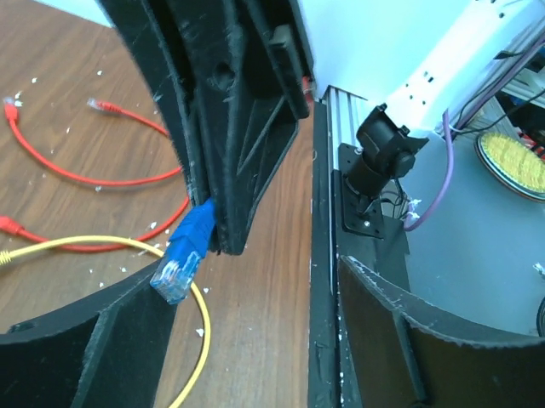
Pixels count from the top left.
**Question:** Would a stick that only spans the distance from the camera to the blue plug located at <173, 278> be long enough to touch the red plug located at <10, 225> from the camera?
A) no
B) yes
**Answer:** A)

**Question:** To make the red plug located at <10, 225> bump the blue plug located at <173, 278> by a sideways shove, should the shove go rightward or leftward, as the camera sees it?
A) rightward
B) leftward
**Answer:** A)

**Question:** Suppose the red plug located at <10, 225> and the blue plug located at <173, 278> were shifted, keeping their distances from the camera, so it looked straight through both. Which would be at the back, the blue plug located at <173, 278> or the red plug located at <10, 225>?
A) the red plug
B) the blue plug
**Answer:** A)

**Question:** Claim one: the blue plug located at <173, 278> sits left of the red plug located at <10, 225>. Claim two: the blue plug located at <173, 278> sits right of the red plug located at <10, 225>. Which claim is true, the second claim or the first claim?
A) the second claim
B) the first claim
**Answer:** A)

